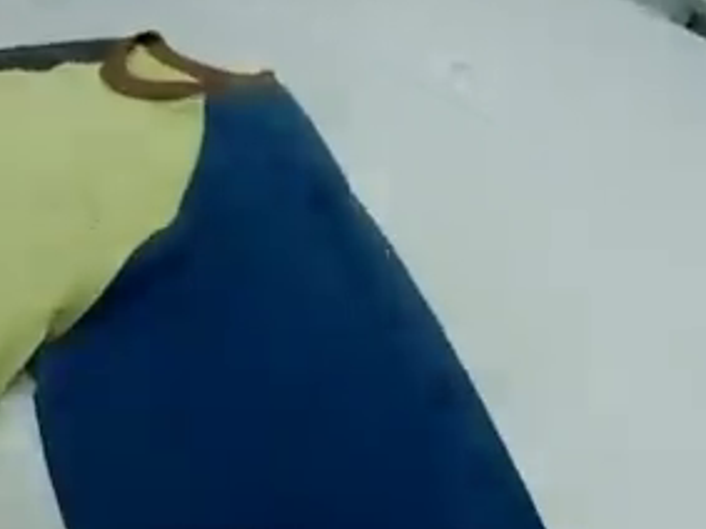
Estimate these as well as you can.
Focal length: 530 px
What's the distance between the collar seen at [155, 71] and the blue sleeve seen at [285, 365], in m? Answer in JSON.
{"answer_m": 0.250}
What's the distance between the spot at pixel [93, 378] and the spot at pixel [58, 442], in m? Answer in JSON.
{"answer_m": 0.023}
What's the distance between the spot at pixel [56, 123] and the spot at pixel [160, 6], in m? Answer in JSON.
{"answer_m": 0.233}
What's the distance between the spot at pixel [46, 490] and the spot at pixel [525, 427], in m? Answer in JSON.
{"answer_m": 0.148}
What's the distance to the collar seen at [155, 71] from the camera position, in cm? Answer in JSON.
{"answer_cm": 31.2}
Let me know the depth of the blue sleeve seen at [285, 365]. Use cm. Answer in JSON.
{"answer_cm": 14.9}
